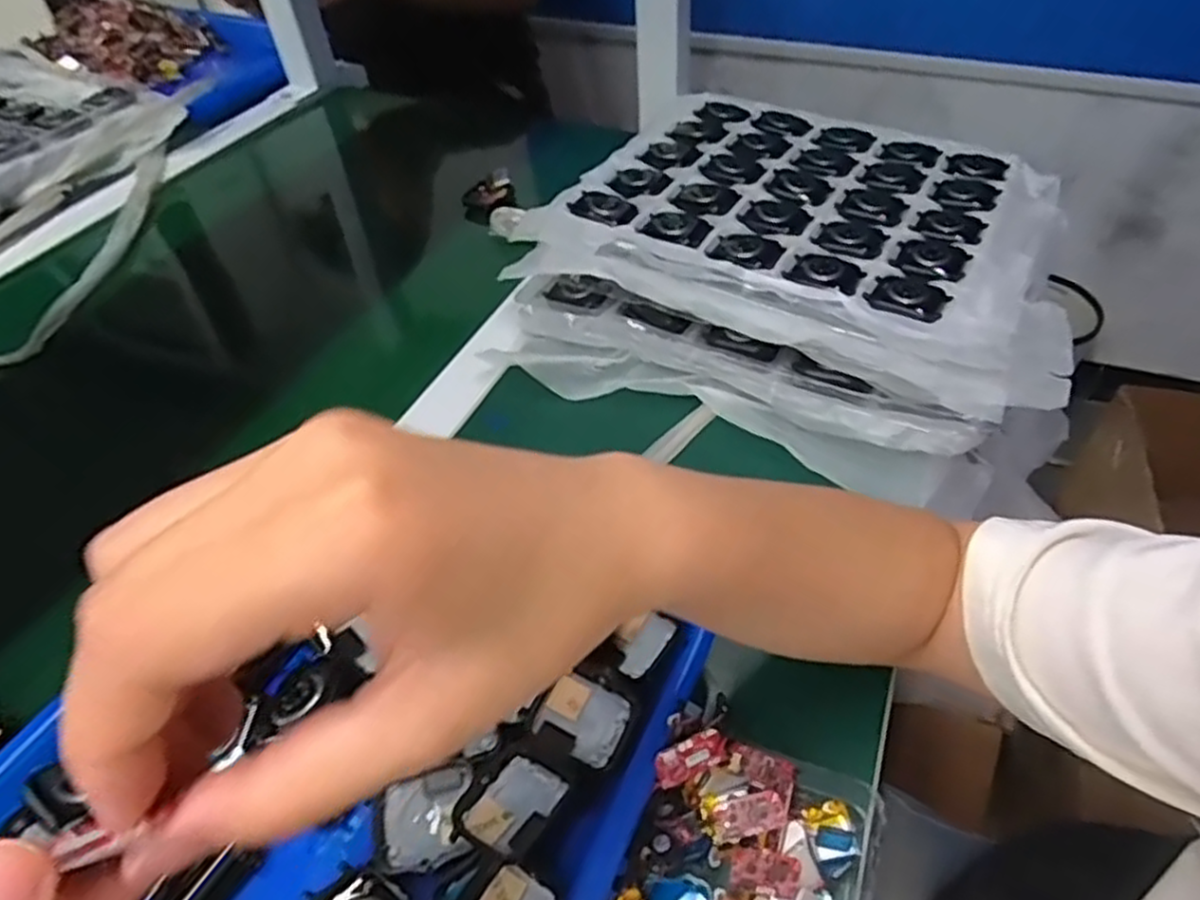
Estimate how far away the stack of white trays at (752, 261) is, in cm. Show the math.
Edges: (493, 221), (1069, 344)
Real size ≈ 41.6 cm
Size in pixels = √((1069 − 493)² + (344 − 221)²) = 589 px
Focal length ≈ 750 px
Distance from the camera = focal length × real size / size in pixels = 750 × 41.6 / 589 = 53.0 cm
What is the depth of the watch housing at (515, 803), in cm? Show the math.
Edges: (546, 769), (483, 843)
Real size ≈ 3.8 cm
Size in pixels = √((546 − 483)² + (843 − 769)²) = 97 px
Distance from the camera = focal length × real size / size in pixels = 750 × 3.8 / 97 = 29.4 cm
